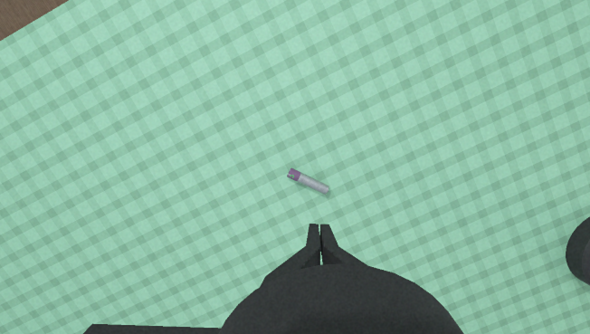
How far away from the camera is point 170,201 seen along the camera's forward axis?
285 mm

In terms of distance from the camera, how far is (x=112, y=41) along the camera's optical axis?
10.00 inches

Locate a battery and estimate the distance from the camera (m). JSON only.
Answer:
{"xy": [308, 181], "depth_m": 0.267}

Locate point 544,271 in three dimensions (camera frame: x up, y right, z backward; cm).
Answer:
(-11.7, 28.0, -29.4)

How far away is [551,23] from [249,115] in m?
0.301

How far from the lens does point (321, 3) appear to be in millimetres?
244

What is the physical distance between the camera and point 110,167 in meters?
0.278

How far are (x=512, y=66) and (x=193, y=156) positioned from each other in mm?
328

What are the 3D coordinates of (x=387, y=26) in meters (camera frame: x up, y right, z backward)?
(0.133, 0.088, -0.247)

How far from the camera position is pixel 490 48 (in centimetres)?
24.9

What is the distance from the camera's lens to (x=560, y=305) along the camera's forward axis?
30.2 centimetres

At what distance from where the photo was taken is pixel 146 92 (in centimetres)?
26.3

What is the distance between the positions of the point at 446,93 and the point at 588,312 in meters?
0.310

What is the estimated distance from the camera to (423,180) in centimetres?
27.6

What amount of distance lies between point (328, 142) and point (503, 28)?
0.642 feet
